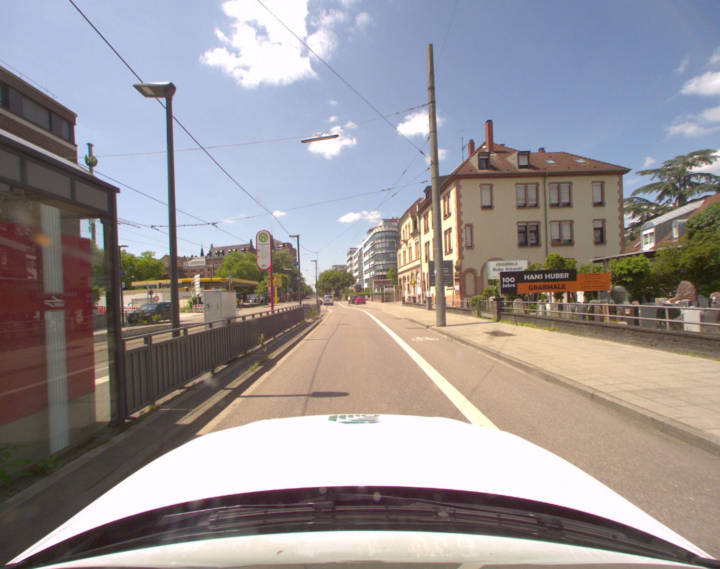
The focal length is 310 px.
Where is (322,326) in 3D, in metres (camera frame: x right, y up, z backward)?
(-1.86, -2.09, -15.49)

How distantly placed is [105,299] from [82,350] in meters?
0.55

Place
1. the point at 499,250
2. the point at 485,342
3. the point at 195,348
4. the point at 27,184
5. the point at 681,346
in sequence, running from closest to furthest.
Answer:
the point at 27,184
the point at 195,348
the point at 681,346
the point at 485,342
the point at 499,250

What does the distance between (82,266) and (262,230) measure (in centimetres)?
823

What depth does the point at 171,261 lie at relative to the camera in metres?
4.74

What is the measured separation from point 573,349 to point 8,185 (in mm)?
9389

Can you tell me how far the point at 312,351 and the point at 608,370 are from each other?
20.8ft

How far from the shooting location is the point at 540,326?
11.0m

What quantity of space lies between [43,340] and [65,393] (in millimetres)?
502

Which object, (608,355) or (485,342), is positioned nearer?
(608,355)

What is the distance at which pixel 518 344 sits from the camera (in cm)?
834

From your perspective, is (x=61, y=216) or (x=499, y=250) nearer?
(x=61, y=216)

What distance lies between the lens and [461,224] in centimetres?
2744

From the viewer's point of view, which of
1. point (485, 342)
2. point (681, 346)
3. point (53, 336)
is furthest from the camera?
point (485, 342)

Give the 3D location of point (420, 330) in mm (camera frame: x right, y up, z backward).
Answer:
(2482, -1912, -13024)

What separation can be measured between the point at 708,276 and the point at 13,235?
75.0 ft

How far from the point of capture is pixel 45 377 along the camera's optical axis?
8.28ft

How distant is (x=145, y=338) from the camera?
3840 millimetres

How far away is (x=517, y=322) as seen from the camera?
12.5 metres

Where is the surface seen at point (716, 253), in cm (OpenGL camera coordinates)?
(1522, 127, -1400)

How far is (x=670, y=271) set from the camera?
15552 mm

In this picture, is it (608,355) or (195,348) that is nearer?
(195,348)

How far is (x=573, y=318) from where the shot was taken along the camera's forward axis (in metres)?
9.54
